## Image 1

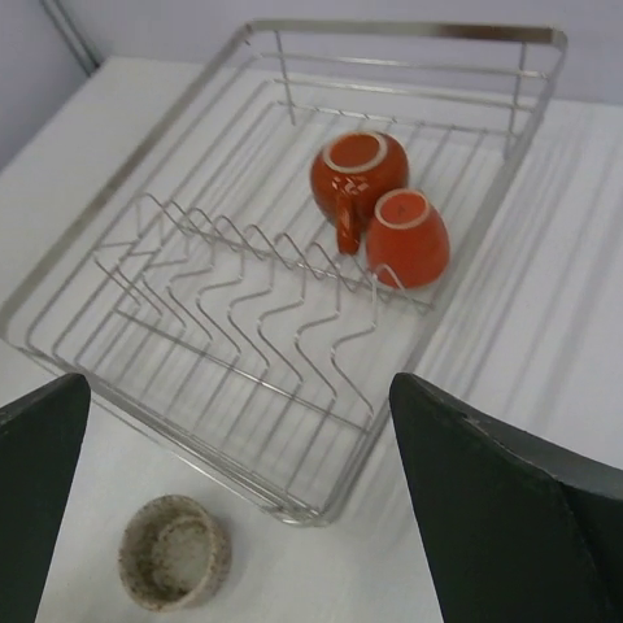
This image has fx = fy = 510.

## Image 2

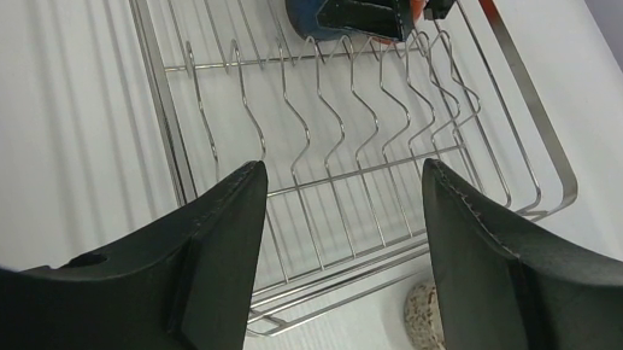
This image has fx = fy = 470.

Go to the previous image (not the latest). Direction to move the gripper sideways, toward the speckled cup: left.
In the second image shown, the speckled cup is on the right.
